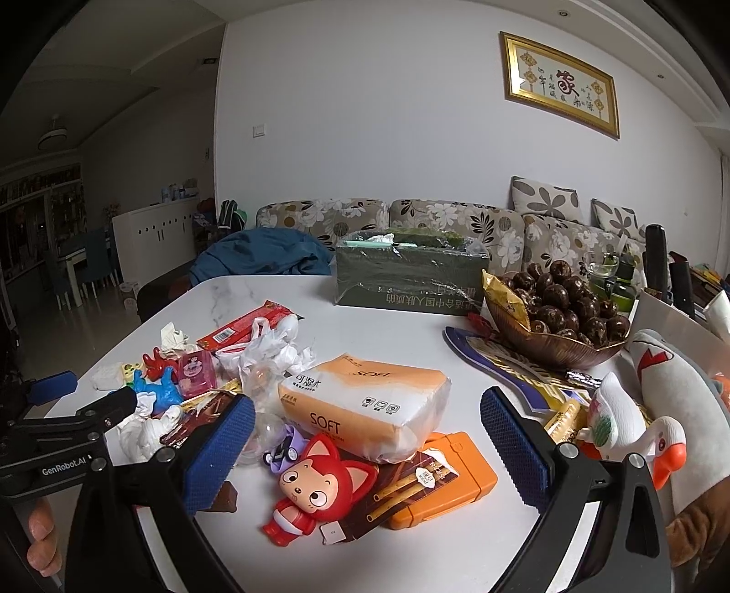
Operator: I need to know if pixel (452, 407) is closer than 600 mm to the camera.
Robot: yes
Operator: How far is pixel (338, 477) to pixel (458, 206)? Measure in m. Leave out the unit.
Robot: 1.495
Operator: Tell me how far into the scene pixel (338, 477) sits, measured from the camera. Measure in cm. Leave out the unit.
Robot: 14.6
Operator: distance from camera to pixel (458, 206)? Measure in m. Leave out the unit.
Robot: 1.373
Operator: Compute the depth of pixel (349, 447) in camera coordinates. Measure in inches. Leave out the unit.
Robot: 6.6
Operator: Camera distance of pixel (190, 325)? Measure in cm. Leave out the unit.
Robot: 39.0
